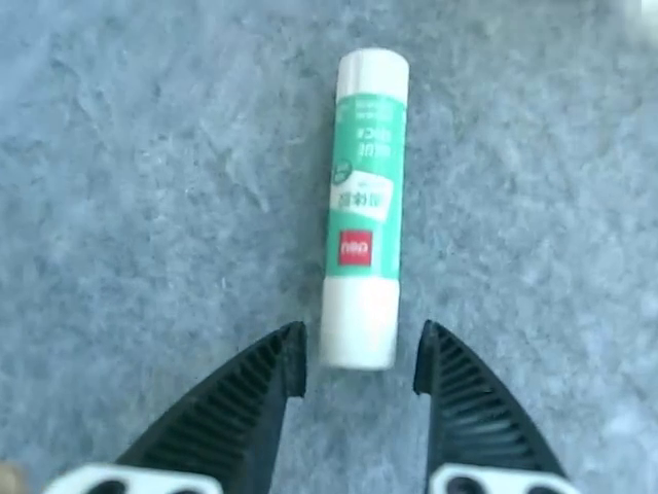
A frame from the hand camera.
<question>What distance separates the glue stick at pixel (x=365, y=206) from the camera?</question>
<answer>Maybe 4.5 in.</answer>
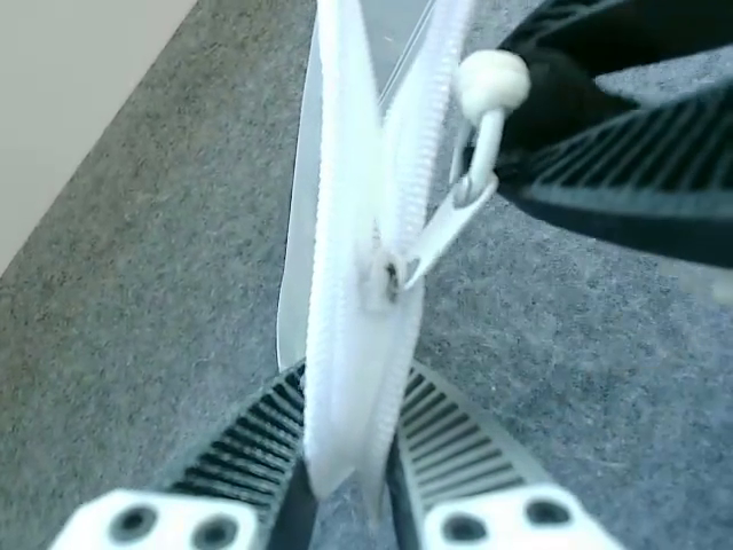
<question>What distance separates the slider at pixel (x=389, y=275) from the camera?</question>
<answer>Maybe 3.8 in.</answer>
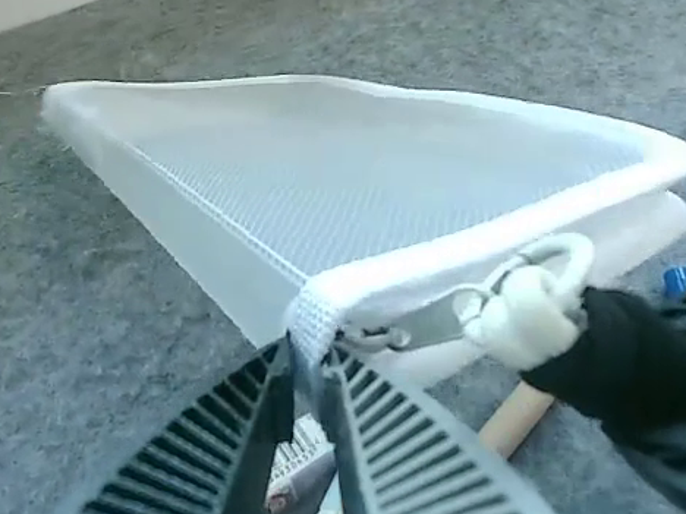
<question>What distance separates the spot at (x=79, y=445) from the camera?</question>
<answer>Maybe 9.6 in.</answer>
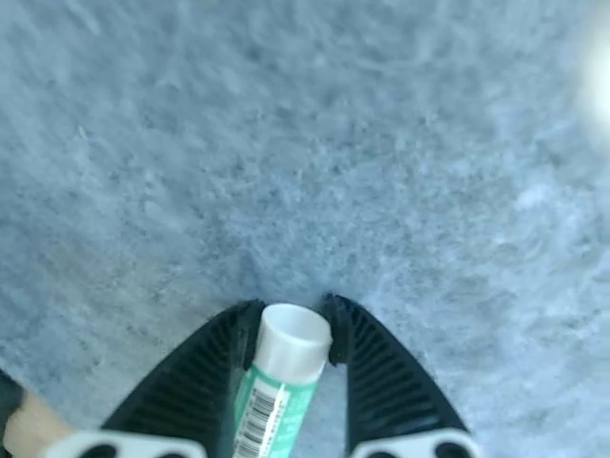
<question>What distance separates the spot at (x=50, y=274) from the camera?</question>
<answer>Maybe 4.7 in.</answer>
